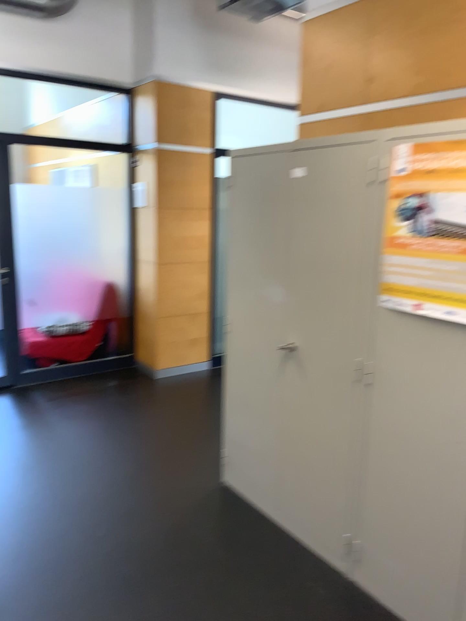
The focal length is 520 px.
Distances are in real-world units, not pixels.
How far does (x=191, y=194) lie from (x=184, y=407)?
1984 mm

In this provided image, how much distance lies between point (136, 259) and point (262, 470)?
273cm

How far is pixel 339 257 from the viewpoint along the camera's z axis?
2.12 m

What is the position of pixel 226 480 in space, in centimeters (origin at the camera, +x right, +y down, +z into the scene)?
(-4, 101, 295)

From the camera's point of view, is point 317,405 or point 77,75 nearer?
point 317,405

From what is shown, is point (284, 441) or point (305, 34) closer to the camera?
point (284, 441)

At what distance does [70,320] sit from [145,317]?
692 mm

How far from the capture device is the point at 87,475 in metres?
3.08

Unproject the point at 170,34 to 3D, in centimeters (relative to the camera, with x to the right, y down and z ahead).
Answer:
(-53, -231, 442)

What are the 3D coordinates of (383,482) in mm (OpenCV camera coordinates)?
(597, 706, 2033)

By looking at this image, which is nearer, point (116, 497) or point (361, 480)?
point (361, 480)

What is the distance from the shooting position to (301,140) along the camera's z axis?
107 inches

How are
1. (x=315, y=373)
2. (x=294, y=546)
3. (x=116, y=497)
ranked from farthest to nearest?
(x=116, y=497)
(x=294, y=546)
(x=315, y=373)

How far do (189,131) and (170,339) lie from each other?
1.94m

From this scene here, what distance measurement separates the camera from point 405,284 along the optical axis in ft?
6.13

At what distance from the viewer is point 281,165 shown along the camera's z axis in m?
2.36

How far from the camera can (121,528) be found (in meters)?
2.58

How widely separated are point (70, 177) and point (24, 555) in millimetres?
3245

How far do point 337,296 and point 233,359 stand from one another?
829 mm

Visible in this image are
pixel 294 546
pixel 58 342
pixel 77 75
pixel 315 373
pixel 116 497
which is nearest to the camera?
pixel 315 373

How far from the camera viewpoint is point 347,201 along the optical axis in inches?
81.2

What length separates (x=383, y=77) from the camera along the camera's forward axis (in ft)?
8.06

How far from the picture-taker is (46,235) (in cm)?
455
